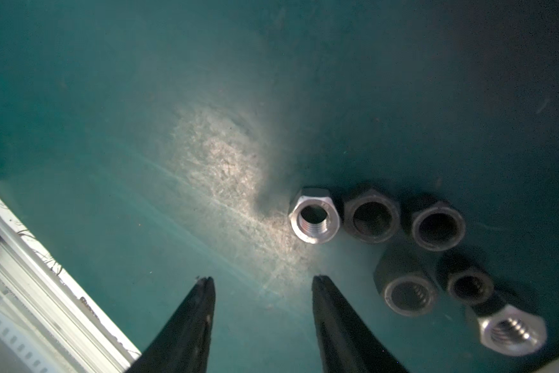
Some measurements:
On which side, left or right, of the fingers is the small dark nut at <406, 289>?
Right
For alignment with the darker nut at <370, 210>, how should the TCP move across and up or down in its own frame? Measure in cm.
Right by 5 cm; up by 3 cm
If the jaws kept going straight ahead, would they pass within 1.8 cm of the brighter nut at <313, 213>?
No
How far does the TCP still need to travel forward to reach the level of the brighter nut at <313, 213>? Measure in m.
About 0.03 m
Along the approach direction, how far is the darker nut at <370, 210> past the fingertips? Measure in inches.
About 1 in
